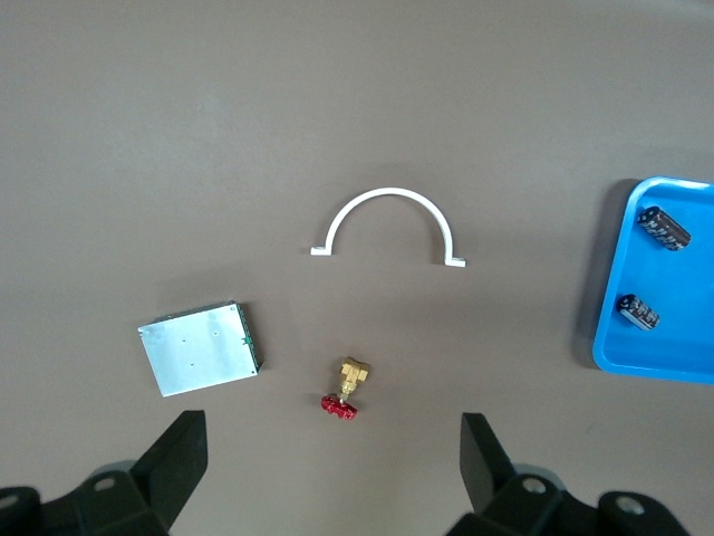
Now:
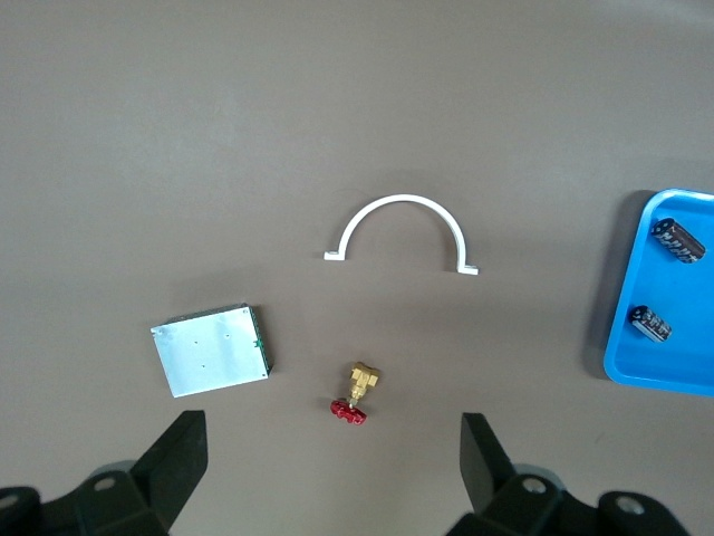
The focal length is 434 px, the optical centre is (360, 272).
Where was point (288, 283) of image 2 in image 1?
[275, 279]
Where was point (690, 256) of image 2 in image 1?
[675, 243]
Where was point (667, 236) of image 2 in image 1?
[653, 224]
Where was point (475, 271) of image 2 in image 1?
[463, 264]
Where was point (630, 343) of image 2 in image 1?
[619, 332]
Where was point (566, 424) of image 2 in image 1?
[557, 415]
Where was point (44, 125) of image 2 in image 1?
[24, 125]
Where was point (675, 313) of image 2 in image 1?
[663, 301]
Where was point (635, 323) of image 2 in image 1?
[623, 311]
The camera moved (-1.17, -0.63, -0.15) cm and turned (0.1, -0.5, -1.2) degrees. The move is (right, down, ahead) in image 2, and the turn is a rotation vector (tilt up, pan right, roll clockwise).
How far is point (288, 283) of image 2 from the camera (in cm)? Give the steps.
Match in image 1: (275, 279)
Lens distortion: small
Without the rotation = (275, 279) rotated by (-0.1, 0.5, 1.2) degrees = (279, 278)
Parallax in x = 279 − 288 = -9 px, too small to triangulate
Estimated depth ≈ 57.6 cm
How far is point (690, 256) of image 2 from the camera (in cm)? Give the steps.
Match in image 1: (675, 243)
Lens distortion: small
Without the rotation = (675, 243) rotated by (-0.1, 0.5, 1.2) degrees = (681, 250)
Parallax in x = 681 − 690 = -9 px, too small to triangulate
Estimated depth ≈ 55.5 cm
